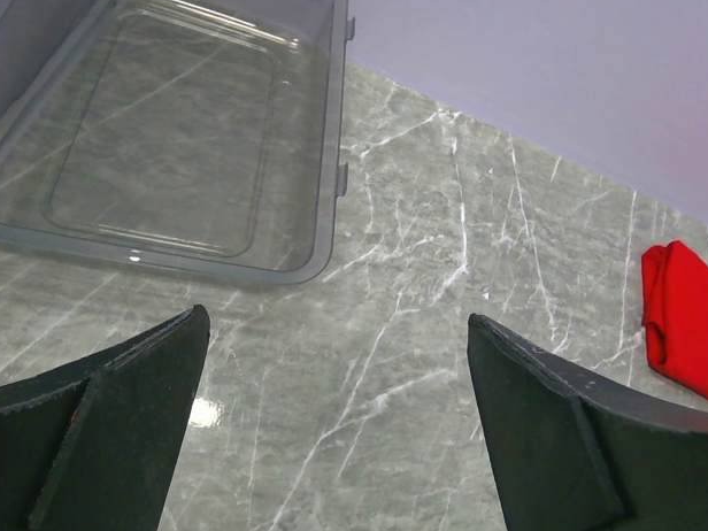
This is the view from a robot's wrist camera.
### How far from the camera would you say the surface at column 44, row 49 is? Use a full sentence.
The photo places the surface at column 44, row 49 at a depth of 451 millimetres.

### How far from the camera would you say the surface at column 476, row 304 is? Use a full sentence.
The photo places the surface at column 476, row 304 at a depth of 514 millimetres.

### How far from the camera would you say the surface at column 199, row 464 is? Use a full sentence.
The photo places the surface at column 199, row 464 at a depth of 351 millimetres.

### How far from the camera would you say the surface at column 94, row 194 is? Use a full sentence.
The photo places the surface at column 94, row 194 at a depth of 416 millimetres.

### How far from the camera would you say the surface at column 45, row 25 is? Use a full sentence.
The photo places the surface at column 45, row 25 at a depth of 445 millimetres.

